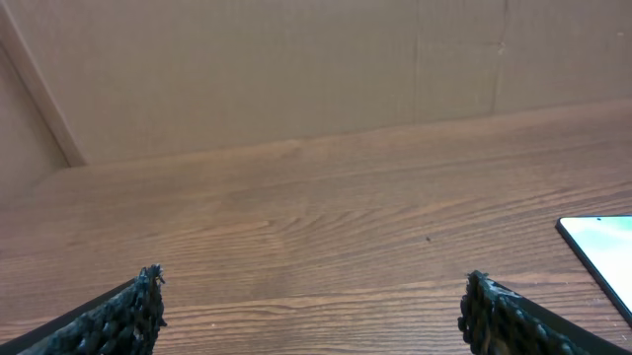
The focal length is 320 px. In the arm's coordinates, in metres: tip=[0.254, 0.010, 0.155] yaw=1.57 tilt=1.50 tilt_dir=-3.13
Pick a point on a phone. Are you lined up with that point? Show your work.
Phone: at (597, 236)
Where the gripper would land if lowered vertically: below the image
Offset right in the image ≈ 0.251 m
Offset up in the image ≈ 0.169 m
Image right, in the arm's axes = (cos(yaw), sin(yaw)) = (cos(1.57), sin(1.57)) = (0.001, 1.000)
Image up, in the arm's axes = (-sin(yaw), cos(yaw)) = (-1.000, 0.001)
Move = offset right * image right + offset up * image up = 0.251 * (0.001, 1.000) + 0.169 * (-1.000, 0.001) = (-0.169, 0.251) m
Goal = tip + move = (0.254, 0.010) + (-0.169, 0.251) = (0.085, 0.261) m
Distance to move = sqrt((-0.169)^2 + 0.251^2) = 0.303 m
Lined up (within 0.02 m)? 0.303 >= 0.02, so no
